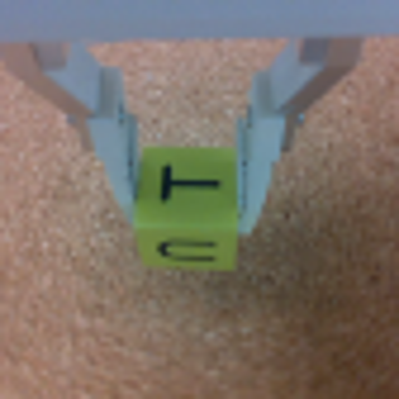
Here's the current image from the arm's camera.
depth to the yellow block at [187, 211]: 18.8 centimetres
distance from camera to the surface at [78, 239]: 25.9 centimetres
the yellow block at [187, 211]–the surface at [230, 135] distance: 11.1 centimetres
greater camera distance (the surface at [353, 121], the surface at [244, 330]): the surface at [353, 121]
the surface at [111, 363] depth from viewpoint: 22.3 centimetres
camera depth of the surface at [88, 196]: 27.3 centimetres
